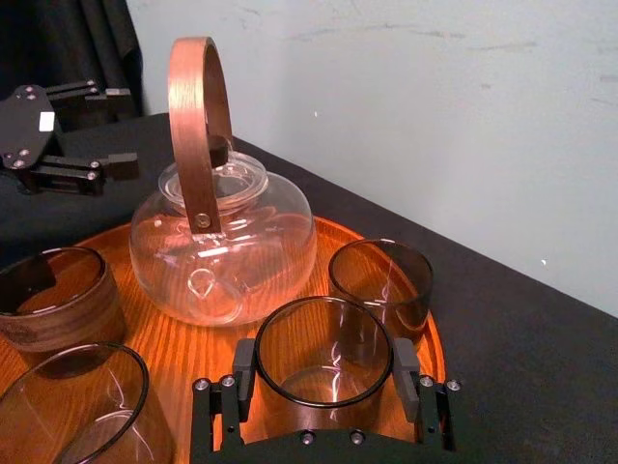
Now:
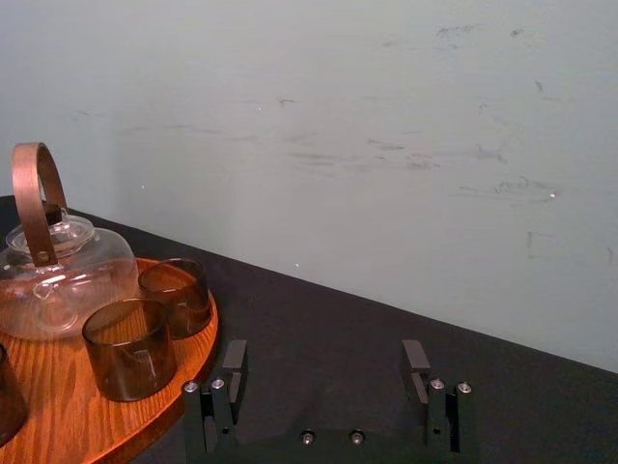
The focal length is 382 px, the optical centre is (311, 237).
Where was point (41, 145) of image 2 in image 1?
[209, 41]
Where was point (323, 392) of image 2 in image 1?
out of view
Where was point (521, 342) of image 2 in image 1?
out of view
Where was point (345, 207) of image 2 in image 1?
out of view
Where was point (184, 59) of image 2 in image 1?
out of view
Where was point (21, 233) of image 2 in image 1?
[175, 175]
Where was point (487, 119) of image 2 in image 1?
out of view
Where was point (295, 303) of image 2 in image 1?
[554, 332]
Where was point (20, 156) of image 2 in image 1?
[181, 56]
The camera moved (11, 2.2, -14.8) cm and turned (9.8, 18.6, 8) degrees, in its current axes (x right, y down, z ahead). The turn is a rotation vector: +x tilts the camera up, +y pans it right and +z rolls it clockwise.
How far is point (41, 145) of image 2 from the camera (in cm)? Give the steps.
In image 1: (209, 41)
Lens distortion: small
Corrected for the turn = (209, 41) rotated by (-9.8, -18.6, -8) degrees = (46, 120)
Parallax in y = 120 - 145 = -25 px
Pixels from centre = 120 - 237 = -117 px
Depth = (focal length × move down - pixels from centre × move ahead) / parallax = (382 × 2.2 - (-117) × (-14.8)) / (-25) = (840.4 - 1731.6) / (-25) = -891.2 / (-25) = 35.6 cm
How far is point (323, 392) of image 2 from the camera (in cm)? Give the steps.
In image 1: out of view, so can't triangulate
Depth ≈ 32.2 cm
